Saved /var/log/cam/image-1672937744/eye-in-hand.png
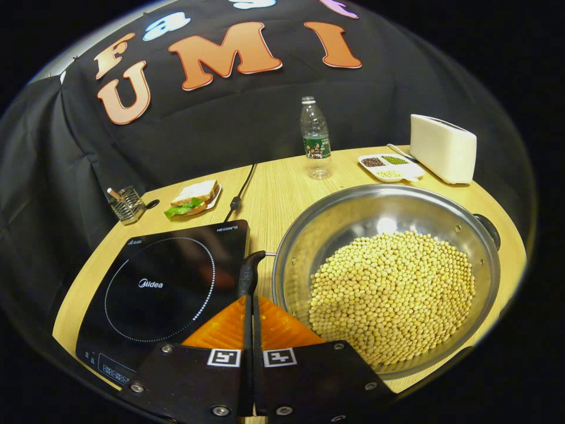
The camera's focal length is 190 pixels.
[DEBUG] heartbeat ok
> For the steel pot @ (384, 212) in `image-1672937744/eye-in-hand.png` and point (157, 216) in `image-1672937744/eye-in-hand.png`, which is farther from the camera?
point (157, 216) in `image-1672937744/eye-in-hand.png`
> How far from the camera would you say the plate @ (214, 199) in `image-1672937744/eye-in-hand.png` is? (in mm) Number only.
413
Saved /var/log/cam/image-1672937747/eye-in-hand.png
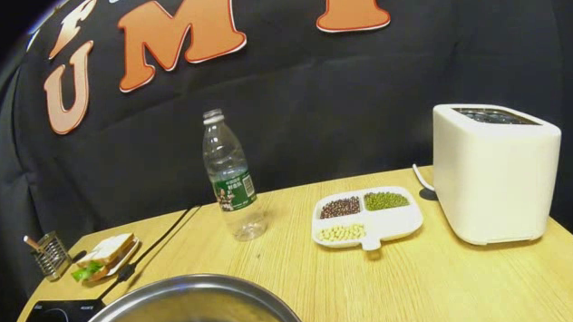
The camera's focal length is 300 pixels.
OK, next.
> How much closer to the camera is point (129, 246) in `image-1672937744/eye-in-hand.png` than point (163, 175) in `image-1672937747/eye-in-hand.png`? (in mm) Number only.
471
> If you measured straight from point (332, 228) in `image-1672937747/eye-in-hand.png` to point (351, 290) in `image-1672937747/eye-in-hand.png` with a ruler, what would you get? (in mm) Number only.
125
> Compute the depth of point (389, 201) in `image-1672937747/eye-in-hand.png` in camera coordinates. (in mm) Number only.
393
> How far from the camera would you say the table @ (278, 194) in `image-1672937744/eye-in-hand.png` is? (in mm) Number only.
417
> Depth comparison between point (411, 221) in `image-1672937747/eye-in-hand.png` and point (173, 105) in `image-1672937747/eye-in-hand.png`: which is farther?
point (173, 105) in `image-1672937747/eye-in-hand.png`
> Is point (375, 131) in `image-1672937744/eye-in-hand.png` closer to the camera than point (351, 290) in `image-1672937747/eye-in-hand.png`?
Nope
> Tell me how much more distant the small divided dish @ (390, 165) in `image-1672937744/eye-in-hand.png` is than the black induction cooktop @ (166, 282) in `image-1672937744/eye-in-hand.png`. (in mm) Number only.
227
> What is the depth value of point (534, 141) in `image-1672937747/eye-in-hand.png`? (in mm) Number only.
197
